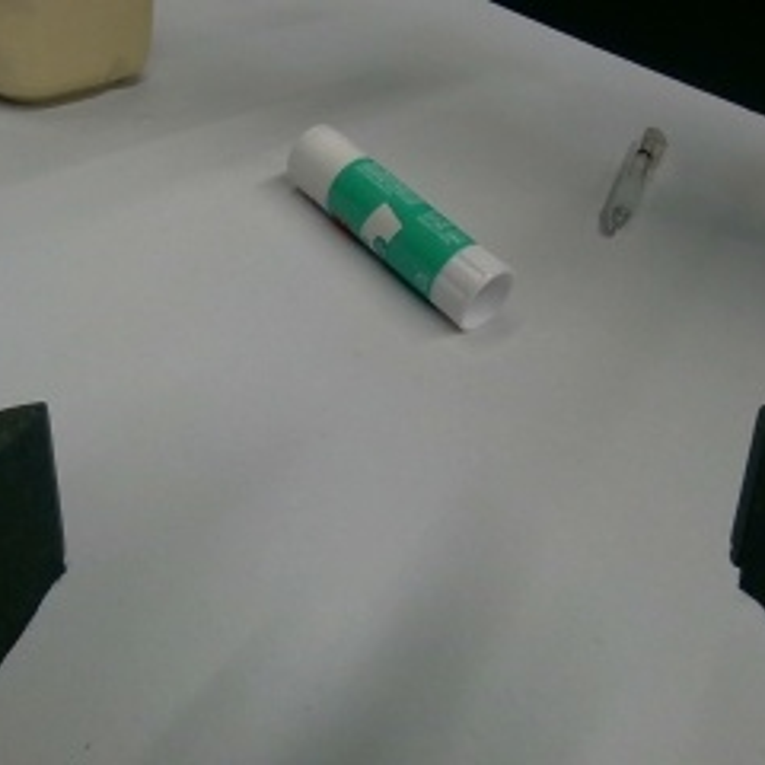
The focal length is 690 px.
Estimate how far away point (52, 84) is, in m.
0.27
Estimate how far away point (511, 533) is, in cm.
18.0
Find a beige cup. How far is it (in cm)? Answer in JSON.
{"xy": [39, 49], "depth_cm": 25.7}
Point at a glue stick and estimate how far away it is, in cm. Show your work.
Location: (406, 231)
Endpoints: (375, 252), (419, 198)
Apparent span = √((419 - 375)² + (252 - 198)²) = 70 px
Actual span ≈ 2.4 cm
Depth = focal length × actual span / apparent span = 690 × 2.4 / 70 = 23.7 cm
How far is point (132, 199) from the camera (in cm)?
24.8
